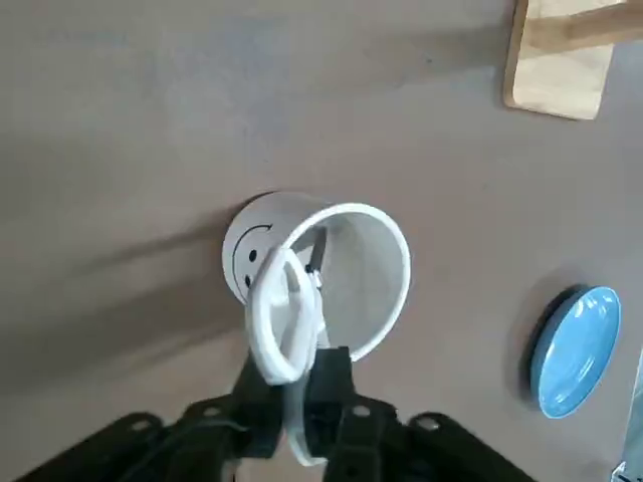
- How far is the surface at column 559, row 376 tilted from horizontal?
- Approximately 3 deg
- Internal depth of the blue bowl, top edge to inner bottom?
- Approximately 18 mm
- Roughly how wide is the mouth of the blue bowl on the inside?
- Approximately 182 mm
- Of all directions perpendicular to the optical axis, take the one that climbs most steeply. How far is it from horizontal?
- Approximately 33 deg
